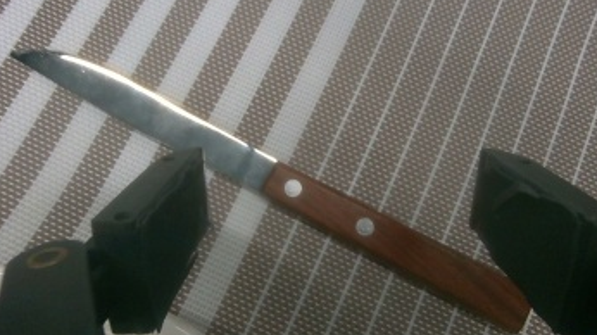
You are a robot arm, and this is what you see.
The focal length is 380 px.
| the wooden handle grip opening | 1.5 cm. |
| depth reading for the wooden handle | 13.3 cm. |
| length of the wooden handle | 9.9 cm. |
